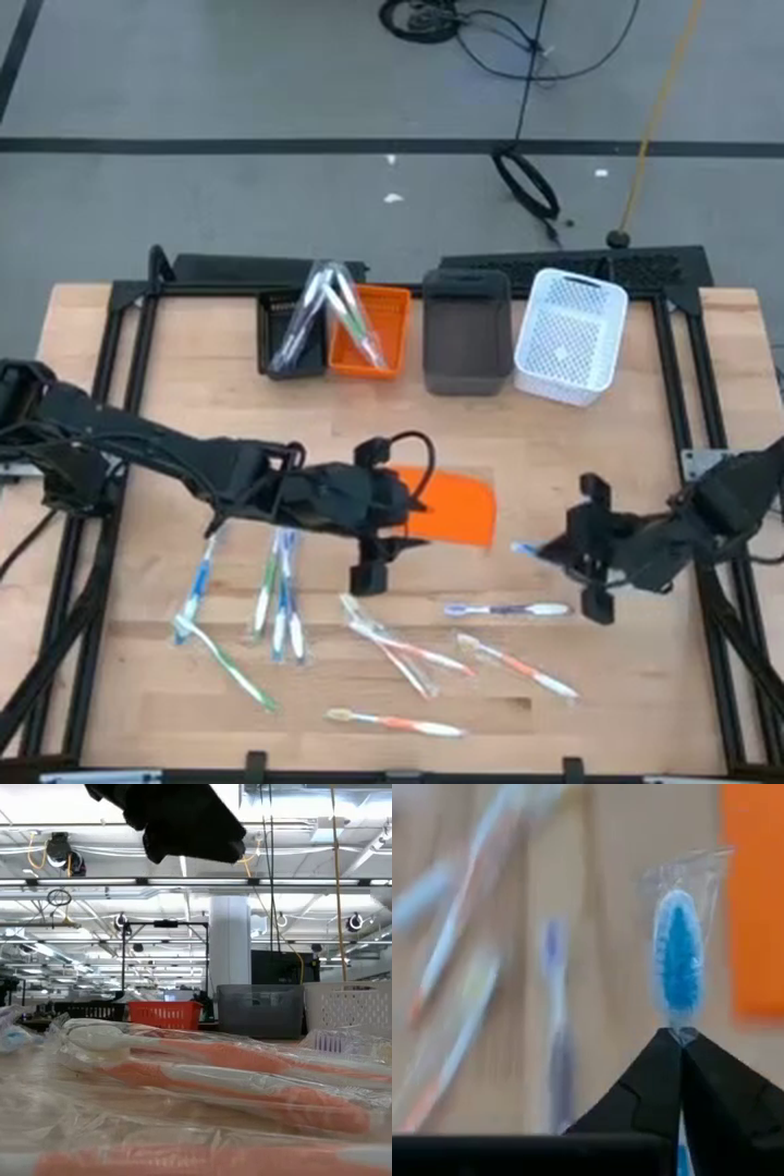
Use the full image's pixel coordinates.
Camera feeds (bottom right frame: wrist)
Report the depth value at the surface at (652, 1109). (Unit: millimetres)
Maybe 64 millimetres.
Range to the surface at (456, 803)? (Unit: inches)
13.7 inches or so.
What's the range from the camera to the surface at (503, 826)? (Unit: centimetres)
The camera is 32.3 centimetres from the surface at (503, 826).
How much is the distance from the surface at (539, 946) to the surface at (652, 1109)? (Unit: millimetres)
Best guess: 206 millimetres.
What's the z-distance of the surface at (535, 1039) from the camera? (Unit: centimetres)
Depth: 23.4 centimetres.
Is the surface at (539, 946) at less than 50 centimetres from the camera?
yes
